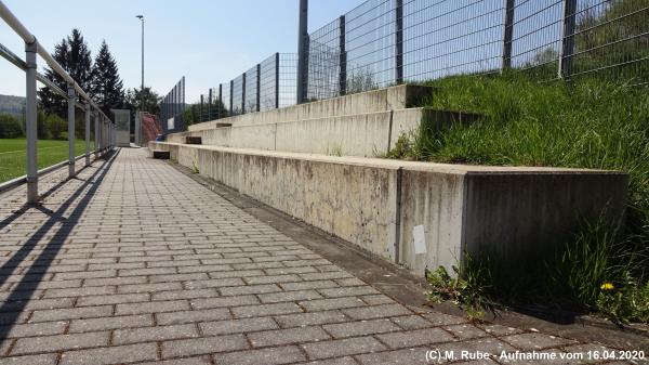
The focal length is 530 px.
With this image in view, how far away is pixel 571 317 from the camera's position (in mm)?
2816

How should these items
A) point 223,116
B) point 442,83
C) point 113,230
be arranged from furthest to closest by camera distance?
point 223,116 > point 442,83 > point 113,230

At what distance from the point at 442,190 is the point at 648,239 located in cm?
138

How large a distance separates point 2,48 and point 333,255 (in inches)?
137

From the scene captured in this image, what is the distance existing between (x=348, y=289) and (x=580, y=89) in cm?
361

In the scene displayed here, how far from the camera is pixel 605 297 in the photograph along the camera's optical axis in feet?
9.44

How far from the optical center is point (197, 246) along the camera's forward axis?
4469mm

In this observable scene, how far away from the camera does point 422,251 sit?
3.47 metres

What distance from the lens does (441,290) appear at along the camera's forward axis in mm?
3158

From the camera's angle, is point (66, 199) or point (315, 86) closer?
point (66, 199)

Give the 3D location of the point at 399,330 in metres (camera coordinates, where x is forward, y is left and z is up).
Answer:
(2.63, -0.37, -0.73)

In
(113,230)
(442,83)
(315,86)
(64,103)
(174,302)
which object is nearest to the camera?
(174,302)

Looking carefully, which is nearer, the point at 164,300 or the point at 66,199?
the point at 164,300

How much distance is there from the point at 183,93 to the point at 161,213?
25.1 m

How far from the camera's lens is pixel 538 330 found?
8.71 feet

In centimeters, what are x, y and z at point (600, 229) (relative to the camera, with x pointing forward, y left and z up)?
(325, -168, -28)

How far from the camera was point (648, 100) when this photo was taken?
455 cm

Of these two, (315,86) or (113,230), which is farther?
(315,86)

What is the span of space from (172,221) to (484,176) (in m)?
3.73

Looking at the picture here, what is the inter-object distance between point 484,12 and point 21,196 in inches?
260

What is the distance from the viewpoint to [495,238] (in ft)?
10.2

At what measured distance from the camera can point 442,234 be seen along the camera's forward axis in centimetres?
325

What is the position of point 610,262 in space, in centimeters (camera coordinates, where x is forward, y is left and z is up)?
(322, -173, -48)
